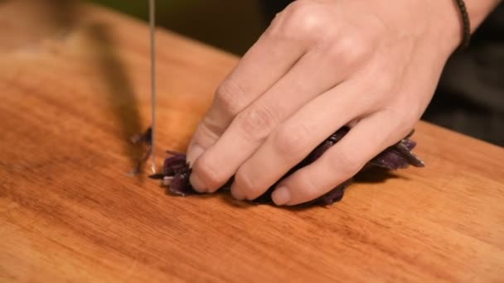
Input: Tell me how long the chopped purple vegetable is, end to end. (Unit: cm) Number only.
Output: 13.0
